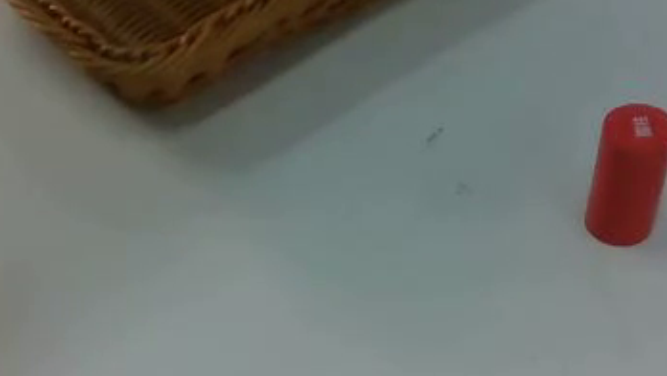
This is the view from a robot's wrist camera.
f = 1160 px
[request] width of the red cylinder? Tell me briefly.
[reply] About 2.8 centimetres across.
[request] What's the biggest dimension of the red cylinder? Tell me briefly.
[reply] close to 6.3 centimetres
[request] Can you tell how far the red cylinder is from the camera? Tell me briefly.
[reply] About 47.6 centimetres from the camera.
